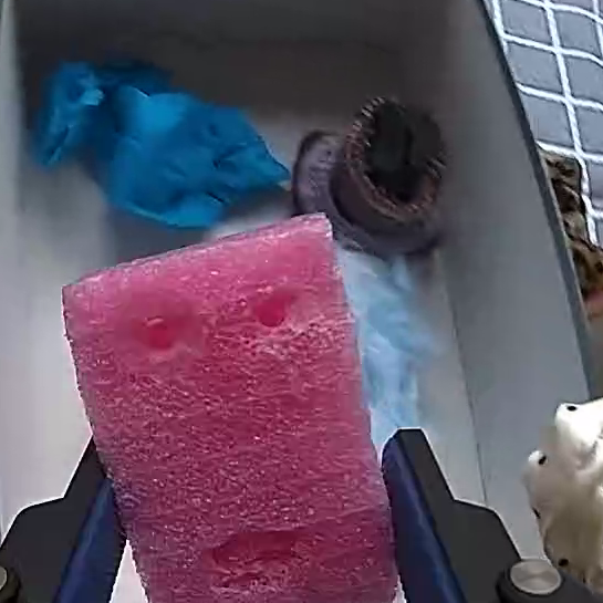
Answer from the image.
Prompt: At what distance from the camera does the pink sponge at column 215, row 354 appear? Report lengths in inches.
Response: 3.9

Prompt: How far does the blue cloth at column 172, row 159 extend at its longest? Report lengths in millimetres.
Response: 103

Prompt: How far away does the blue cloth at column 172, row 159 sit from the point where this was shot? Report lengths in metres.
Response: 0.281

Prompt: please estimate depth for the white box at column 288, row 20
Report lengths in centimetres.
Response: 33.0

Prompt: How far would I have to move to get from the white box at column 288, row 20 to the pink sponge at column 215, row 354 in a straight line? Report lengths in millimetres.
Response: 271

